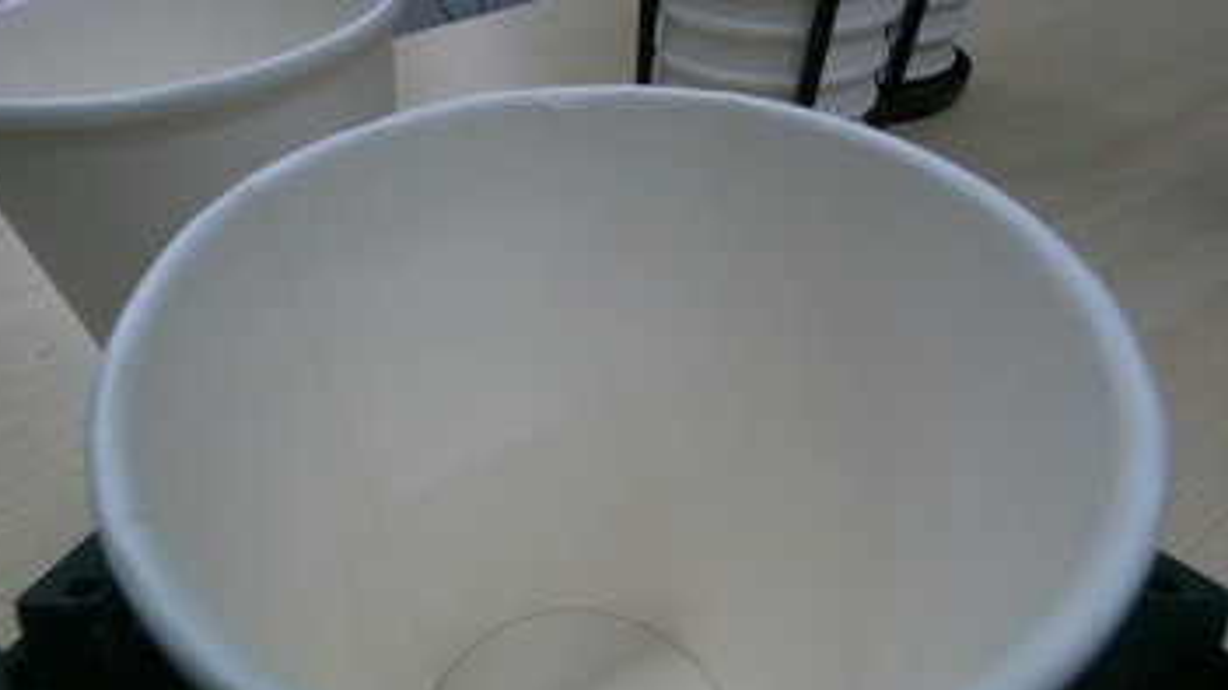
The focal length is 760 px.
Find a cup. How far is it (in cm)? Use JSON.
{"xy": [746, 376], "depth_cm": 9.6}
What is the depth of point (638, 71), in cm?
28.1
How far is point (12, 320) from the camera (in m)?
0.255
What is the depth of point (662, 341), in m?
0.103
